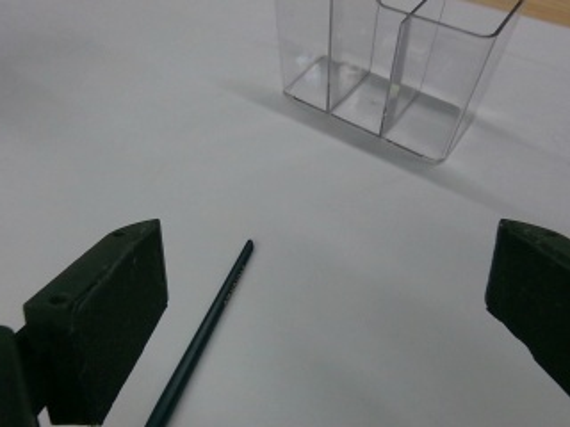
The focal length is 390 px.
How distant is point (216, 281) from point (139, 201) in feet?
0.244

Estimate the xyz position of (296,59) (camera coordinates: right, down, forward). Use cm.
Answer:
(0.8, -9.9, 24.9)

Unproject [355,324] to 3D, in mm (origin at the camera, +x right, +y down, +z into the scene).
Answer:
(34, 53, 183)

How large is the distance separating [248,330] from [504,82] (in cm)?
24.9

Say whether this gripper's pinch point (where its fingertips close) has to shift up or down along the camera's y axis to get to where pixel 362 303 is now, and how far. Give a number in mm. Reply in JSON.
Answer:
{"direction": "down", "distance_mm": 36}

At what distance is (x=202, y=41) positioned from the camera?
327 mm

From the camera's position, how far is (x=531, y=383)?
164mm

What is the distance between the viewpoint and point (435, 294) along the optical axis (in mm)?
189

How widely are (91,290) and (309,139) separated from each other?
20.5cm

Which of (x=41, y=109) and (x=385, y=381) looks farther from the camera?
(x=41, y=109)

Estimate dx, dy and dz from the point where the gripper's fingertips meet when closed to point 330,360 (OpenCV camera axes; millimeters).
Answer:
(10, 58, 63)

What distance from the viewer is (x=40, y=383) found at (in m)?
0.062

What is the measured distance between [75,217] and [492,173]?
25.0 cm

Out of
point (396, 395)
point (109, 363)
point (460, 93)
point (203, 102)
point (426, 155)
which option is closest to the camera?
point (109, 363)

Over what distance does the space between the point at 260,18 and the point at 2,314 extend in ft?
0.964

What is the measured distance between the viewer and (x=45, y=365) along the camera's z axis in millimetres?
62

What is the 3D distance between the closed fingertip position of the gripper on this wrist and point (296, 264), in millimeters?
93

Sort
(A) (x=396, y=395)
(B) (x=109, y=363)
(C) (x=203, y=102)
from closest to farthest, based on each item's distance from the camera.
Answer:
1. (B) (x=109, y=363)
2. (A) (x=396, y=395)
3. (C) (x=203, y=102)

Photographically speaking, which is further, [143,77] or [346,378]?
[143,77]

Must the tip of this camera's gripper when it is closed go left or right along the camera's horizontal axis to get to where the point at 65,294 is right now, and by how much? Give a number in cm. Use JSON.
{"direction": "left", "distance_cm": 4.7}

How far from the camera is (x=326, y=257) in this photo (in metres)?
0.205

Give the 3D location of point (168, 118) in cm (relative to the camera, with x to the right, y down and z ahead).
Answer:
(-8.2, -6.7, 27.4)

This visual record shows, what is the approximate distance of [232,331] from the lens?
0.185 m

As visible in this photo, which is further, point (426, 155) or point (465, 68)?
point (426, 155)

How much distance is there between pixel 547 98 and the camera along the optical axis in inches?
10.42

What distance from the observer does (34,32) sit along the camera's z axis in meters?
0.350

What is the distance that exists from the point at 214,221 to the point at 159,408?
98 millimetres
